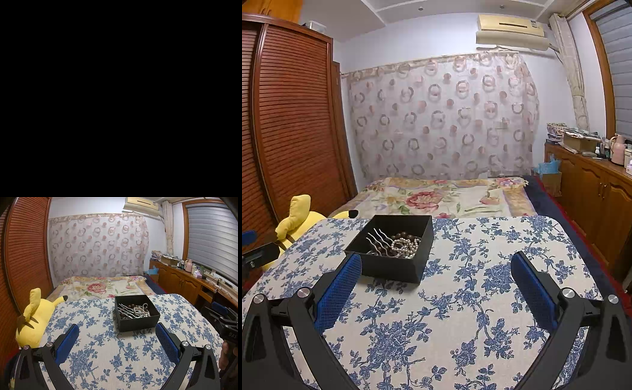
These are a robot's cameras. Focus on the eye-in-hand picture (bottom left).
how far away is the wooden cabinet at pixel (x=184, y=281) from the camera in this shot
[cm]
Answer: About 129.6 cm.
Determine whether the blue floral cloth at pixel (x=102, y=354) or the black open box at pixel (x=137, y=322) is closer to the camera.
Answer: The blue floral cloth is nearer.
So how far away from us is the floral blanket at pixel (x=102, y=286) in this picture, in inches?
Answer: That's 49.1 in.
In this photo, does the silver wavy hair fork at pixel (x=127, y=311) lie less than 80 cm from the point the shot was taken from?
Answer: Yes
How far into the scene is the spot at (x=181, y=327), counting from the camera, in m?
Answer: 0.289 m.
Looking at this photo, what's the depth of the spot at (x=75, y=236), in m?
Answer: Looks like 1.635 m.
